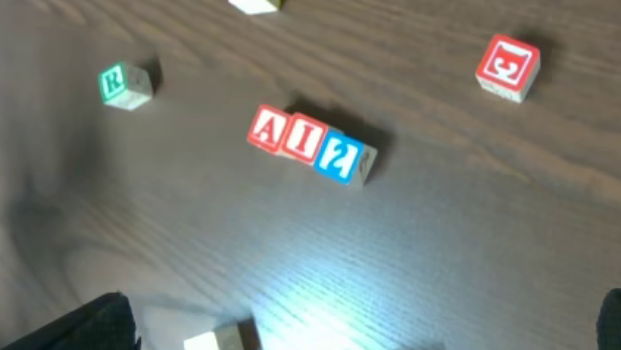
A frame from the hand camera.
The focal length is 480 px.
distance from camera to the point at (149,197)? Reply in plain English.
The photo places the point at (149,197) at a depth of 44.2 cm.
Find the depth of the point at (268,146). Reply in plain English.
The camera is separated from the point at (268,146) by 35.3 cm.
Find the distance between the point at (539,252) and the camera. Reply in plain English.
The scene depth at the point at (539,252) is 29.0 cm.
